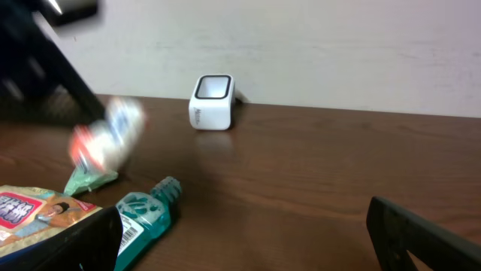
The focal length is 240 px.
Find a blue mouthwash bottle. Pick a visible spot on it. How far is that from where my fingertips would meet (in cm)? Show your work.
Where the fingertips would meet: at (237, 224), depth ≈ 9.5 cm
Blue mouthwash bottle: at (143, 208), depth ≈ 28.3 cm
Forward = object depth − fingertip depth = 28.3 − 9.5 = 18.8 cm
Right of the fingertips ≈ -11.0 cm
Down from the fingertips ≈ 5.1 cm
Distance = √(forward² + right² + down²) = √(18.8² + (-11.0)² + 5.1²) = 22.4 cm
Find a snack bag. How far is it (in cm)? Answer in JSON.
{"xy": [39, 211], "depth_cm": 29.2}
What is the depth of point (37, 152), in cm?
47.7
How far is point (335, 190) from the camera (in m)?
0.346
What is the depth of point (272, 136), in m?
0.482
